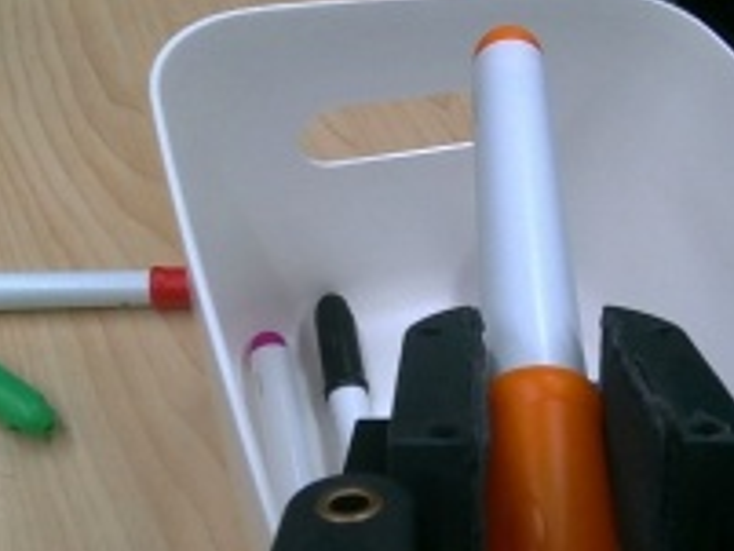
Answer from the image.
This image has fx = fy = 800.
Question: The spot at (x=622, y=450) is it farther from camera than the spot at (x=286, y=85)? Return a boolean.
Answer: false

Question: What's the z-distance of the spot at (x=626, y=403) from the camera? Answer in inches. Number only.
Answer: 3.3

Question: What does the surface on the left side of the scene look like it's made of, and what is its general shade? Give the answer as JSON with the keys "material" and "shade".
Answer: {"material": "wood", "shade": "light brown"}

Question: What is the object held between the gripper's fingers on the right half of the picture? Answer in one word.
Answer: Marker

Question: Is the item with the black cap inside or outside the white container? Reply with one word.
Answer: Inside

